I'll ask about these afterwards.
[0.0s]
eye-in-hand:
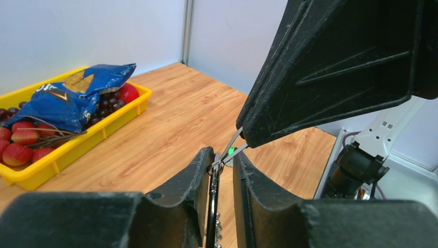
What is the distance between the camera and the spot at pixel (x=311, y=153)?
656 millimetres
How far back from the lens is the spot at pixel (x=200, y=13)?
908 millimetres
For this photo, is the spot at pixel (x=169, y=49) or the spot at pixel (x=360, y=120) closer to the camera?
the spot at pixel (x=360, y=120)
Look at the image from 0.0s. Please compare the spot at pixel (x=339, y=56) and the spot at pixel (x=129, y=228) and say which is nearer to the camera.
the spot at pixel (x=129, y=228)
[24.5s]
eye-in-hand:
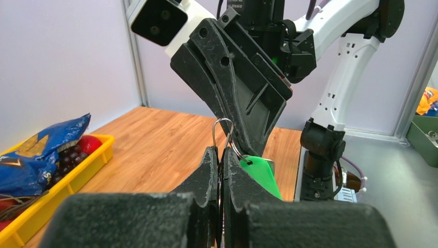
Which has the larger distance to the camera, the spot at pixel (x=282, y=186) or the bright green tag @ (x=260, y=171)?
the spot at pixel (x=282, y=186)
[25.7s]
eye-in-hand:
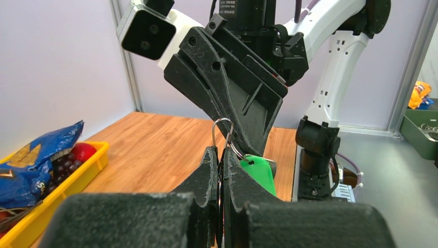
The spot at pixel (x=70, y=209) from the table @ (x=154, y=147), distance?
718 millimetres
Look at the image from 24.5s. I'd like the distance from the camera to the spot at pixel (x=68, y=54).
703 millimetres
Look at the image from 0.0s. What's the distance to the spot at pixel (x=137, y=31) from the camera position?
777 millimetres
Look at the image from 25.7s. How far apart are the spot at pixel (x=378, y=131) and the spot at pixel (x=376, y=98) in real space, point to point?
112 millimetres
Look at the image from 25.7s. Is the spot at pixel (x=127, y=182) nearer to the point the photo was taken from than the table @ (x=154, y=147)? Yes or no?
yes
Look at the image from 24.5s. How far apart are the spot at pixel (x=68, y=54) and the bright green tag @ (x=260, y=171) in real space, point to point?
809 millimetres
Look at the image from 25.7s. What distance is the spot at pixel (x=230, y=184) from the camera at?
87 millimetres
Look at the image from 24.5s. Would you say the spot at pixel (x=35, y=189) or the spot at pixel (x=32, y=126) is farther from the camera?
the spot at pixel (x=32, y=126)
